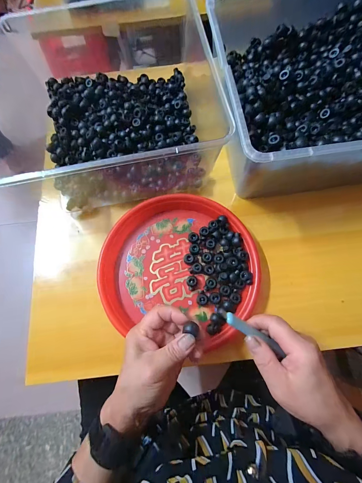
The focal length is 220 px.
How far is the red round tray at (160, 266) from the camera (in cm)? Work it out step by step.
Edges: (97, 271), (261, 271)
Real span ≈ 25.8 cm
Span in pixels = 261 - 97 = 164 px
Depth = focal length * real span / span in pixels = 220 * 25.8 / 164 = 34.6 cm
